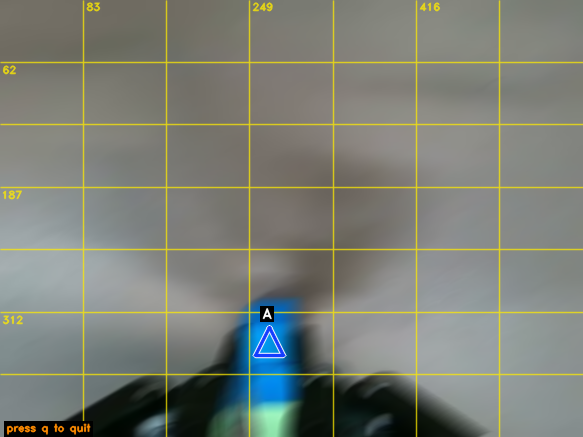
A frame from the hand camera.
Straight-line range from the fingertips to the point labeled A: 2.0 centimetres.
